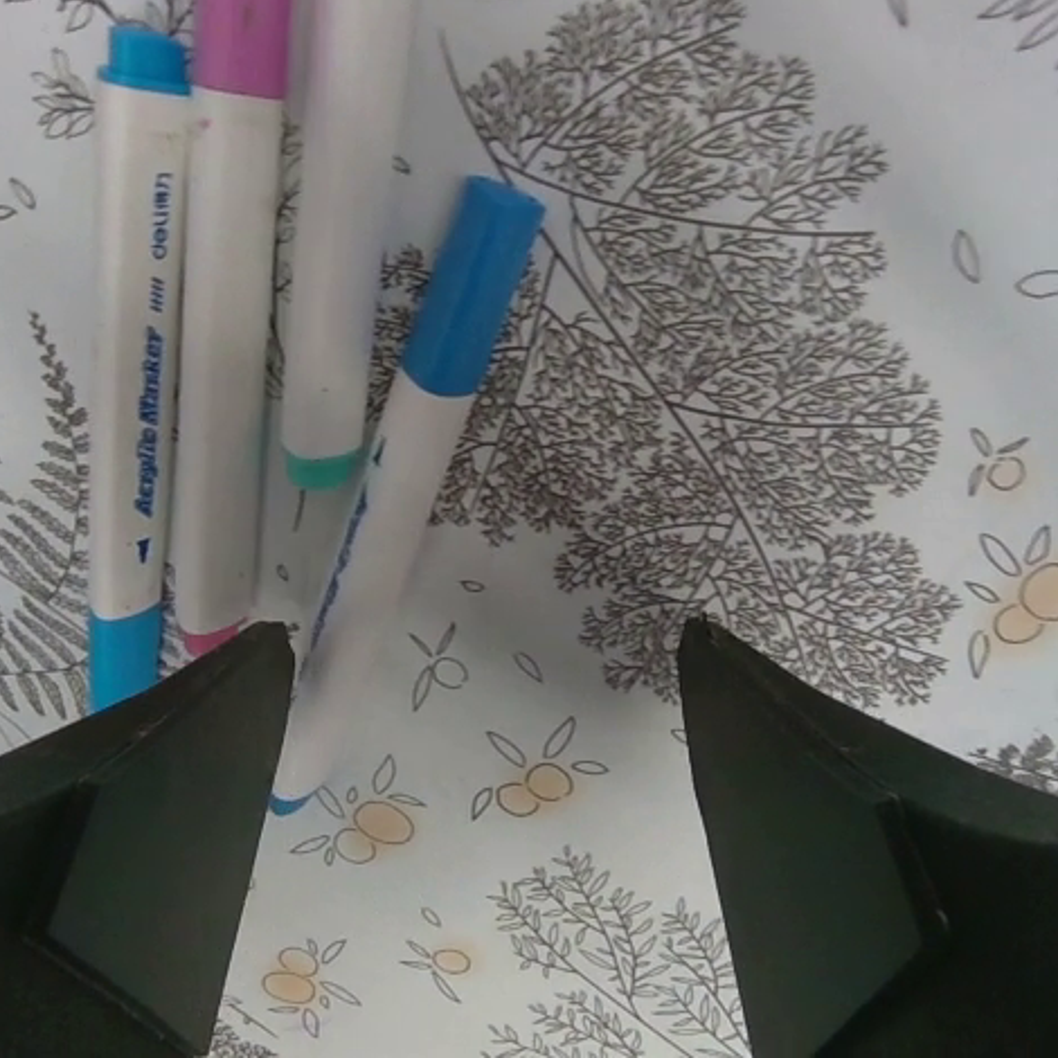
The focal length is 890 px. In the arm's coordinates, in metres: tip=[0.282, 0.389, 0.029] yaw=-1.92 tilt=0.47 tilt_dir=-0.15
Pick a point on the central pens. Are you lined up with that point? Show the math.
Central pens: pixel (255, 316)
Spot straight below the gripper: (490, 610)
Error right in the picture ≈ -0.035 m
Error up in the picture ≈ 0.053 m
Picture right, in the arm's axes = (cos(yaw), sin(yaw)) = (cos(-1.92), sin(-1.92)) = (-0.342, -0.940)
Picture up, in the arm's axes = (-sin(yaw), cos(yaw)) = (0.940, -0.342)
Move = error right * picture right + error up * picture up = -0.035 * (-0.342, -0.940) + 0.053 * (0.940, -0.342) = (0.062, 0.015) m
Goal = tip + move = (0.282, 0.389) + (0.062, 0.015) = (0.344, 0.404) m
Length of the move = sqrt(0.062^2 + 0.015^2) = 0.064 m
Lined up (within 0.02 m)? 0.064 >= 0.02, so no
